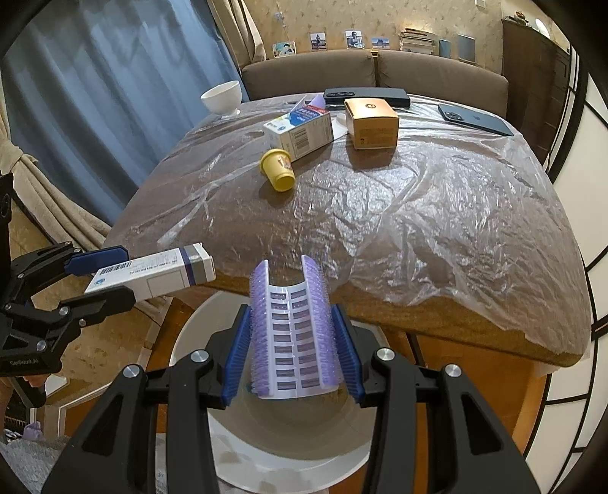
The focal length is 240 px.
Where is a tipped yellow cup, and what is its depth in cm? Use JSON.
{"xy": [279, 171], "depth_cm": 23.9}
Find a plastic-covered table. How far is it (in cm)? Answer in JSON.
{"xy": [418, 228], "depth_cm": 19.1}
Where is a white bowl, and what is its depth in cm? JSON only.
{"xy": [222, 97], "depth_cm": 37.4}
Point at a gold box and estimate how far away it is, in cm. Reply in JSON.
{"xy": [374, 122], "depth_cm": 23.2}
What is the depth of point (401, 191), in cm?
21.9
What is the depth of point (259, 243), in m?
0.23
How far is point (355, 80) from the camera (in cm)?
120.2
